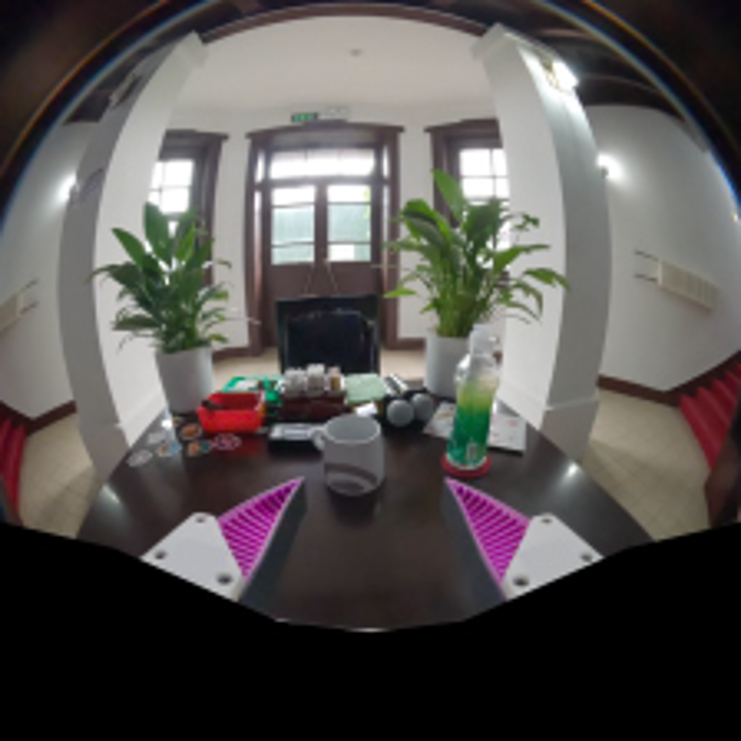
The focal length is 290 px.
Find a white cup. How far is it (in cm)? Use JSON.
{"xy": [352, 454], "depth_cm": 37.9}
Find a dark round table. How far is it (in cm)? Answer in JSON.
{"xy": [365, 547], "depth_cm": 30.6}
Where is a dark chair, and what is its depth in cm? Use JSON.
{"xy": [329, 335], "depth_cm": 108.0}
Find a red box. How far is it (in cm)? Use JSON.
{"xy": [233, 415], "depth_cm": 53.2}
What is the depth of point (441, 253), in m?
0.602
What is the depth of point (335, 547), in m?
0.305
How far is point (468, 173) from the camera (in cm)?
292.1
